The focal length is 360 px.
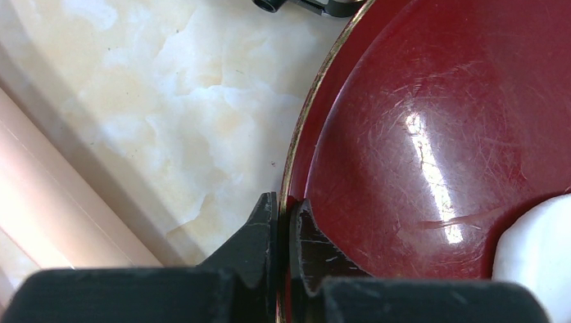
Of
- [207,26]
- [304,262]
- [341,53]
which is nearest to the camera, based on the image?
[304,262]

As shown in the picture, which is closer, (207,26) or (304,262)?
(304,262)

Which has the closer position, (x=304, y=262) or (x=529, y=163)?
(x=304, y=262)

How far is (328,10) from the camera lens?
13.5 cm

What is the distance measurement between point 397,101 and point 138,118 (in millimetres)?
114

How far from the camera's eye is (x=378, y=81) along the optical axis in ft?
0.486

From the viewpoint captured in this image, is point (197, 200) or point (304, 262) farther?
point (197, 200)

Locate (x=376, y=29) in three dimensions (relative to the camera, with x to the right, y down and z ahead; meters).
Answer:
(0.037, -0.053, 0.143)

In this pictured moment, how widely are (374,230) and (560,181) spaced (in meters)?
0.082

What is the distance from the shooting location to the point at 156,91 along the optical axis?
0.518 ft

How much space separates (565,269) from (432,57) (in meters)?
0.104

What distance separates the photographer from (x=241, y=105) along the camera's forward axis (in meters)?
0.157

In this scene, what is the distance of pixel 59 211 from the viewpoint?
14.6 centimetres

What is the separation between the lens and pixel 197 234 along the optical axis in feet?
0.525

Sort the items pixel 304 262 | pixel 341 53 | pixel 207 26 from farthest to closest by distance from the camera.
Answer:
pixel 207 26 → pixel 341 53 → pixel 304 262

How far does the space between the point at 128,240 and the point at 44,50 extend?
0.311 feet

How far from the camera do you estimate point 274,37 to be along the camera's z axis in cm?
15.6

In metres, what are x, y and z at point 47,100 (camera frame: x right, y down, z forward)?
(-0.109, -0.028, 0.159)

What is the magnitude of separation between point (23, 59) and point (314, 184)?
144 mm

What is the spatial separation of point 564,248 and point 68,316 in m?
0.179

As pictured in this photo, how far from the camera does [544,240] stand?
0.477 feet

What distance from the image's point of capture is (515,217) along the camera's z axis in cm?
15.0

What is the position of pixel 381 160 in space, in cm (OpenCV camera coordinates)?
(4.0, 0.0, 15.0)
